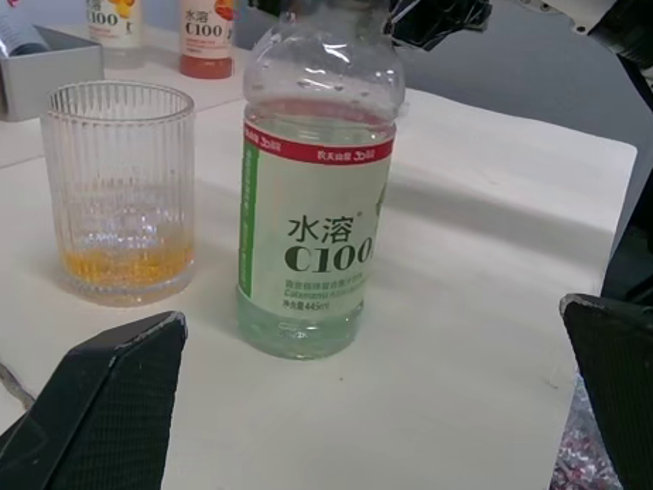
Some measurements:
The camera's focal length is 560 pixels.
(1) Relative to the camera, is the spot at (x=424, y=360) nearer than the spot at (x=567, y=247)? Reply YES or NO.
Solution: YES
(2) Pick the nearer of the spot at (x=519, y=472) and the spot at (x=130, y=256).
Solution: spot at (x=519, y=472)
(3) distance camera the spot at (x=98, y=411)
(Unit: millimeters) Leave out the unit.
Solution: 65
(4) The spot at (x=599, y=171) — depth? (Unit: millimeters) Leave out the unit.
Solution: 547
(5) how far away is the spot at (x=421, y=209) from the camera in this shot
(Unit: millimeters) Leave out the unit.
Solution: 420
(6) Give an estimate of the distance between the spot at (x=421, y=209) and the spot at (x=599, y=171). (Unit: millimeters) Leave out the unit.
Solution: 239
